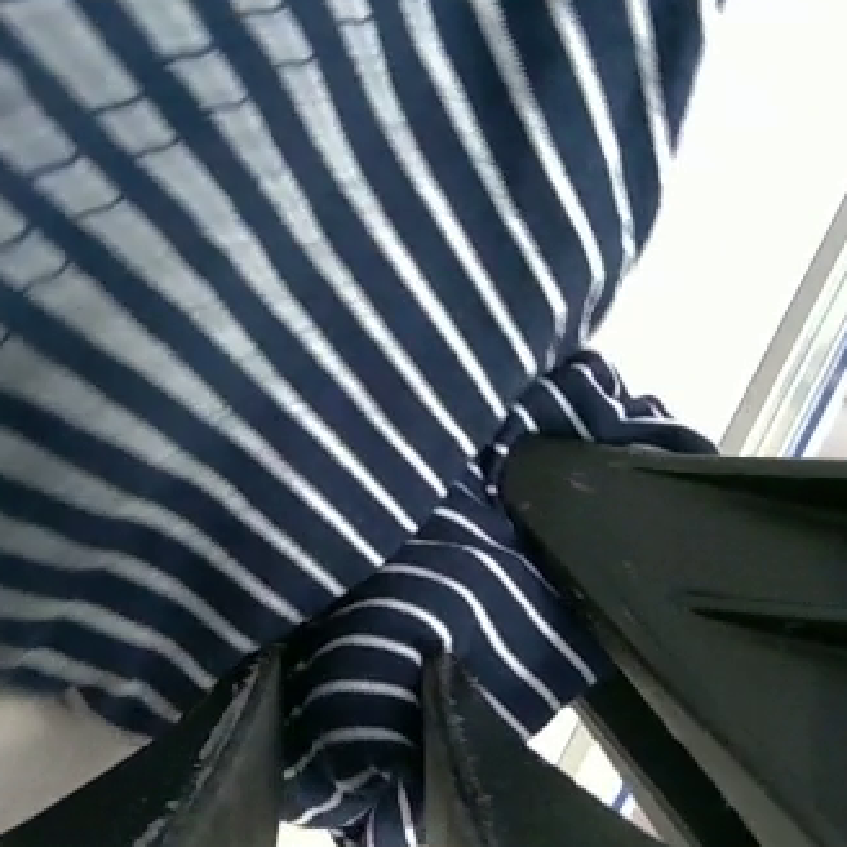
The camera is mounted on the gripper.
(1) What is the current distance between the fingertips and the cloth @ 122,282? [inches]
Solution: Approximately 2.9 in.
